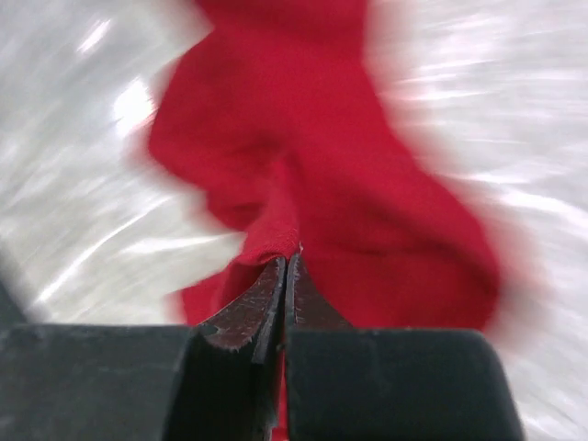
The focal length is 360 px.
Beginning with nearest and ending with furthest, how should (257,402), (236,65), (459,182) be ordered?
(257,402), (236,65), (459,182)

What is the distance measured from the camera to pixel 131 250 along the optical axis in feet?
1.025

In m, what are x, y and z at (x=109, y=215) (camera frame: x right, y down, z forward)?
(-0.164, -0.003, 0.309)

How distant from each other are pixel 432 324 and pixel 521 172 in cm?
15.7

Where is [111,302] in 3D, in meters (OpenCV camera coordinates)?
(-0.167, 0.074, 0.317)

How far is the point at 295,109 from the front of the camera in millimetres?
298

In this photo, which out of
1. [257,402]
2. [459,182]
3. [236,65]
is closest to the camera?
[257,402]

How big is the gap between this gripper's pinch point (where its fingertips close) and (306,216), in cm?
15.4

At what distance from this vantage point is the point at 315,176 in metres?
0.299

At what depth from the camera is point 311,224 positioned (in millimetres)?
304

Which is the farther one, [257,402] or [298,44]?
[298,44]

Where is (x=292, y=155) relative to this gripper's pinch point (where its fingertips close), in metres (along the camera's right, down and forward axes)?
(-0.002, -0.071, 0.151)

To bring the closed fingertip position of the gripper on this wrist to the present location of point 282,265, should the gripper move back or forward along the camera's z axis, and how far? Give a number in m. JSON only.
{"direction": "back", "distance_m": 0.019}

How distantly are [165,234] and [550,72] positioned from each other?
14.24 inches

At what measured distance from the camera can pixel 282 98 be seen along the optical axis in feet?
0.975

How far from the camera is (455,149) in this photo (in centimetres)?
31.3

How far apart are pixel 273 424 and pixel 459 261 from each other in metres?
0.276

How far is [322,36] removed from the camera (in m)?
0.295

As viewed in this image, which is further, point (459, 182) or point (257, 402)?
point (459, 182)

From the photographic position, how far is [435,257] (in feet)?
1.024

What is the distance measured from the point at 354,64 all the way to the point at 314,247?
0.517 feet

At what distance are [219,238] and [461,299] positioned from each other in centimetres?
22.1

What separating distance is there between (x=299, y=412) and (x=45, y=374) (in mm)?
23

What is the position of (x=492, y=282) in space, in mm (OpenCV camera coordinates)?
(172, 57, 322)

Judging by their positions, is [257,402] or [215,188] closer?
[257,402]

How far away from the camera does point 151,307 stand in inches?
12.53

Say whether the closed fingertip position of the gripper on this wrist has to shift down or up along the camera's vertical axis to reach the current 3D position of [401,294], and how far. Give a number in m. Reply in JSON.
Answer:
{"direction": "down", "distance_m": 0.048}
